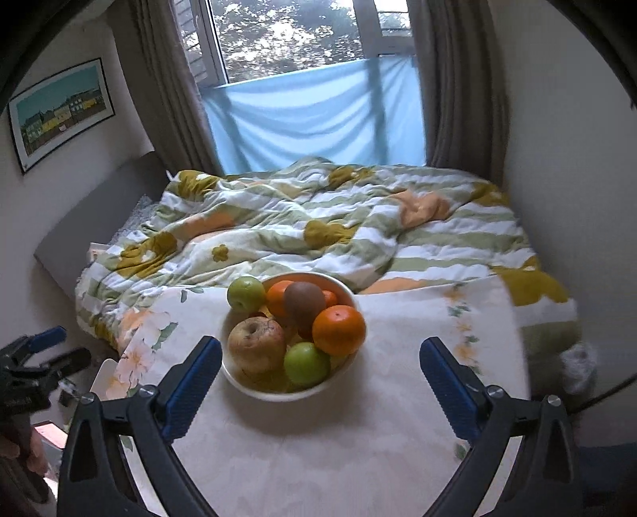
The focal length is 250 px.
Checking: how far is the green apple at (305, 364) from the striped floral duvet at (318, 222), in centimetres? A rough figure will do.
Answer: 58 centimetres
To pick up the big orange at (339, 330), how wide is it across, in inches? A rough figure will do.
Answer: 2 inches
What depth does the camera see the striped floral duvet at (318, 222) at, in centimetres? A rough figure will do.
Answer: 77 centimetres
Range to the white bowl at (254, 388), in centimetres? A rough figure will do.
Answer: 27 centimetres
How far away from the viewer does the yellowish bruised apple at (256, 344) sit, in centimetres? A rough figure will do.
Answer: 26 centimetres
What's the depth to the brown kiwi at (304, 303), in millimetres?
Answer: 288 millimetres
